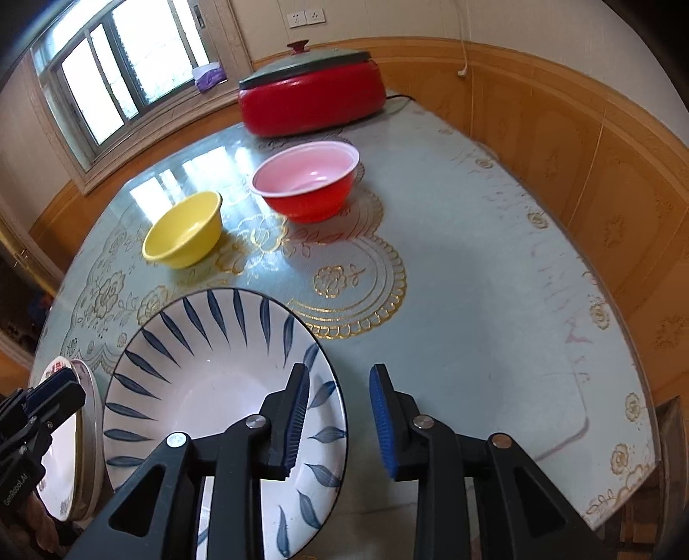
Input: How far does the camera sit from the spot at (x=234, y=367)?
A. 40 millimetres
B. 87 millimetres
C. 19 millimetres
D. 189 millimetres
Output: D. 189 millimetres
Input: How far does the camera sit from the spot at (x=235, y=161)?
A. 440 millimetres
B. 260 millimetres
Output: A. 440 millimetres
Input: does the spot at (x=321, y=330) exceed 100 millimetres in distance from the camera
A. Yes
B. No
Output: A. Yes
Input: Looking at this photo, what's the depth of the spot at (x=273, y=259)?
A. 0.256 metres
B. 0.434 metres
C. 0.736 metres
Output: A. 0.256 metres
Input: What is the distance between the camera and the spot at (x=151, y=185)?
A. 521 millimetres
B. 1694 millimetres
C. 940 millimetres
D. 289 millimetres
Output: A. 521 millimetres
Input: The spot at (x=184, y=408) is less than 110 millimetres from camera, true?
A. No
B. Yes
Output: A. No
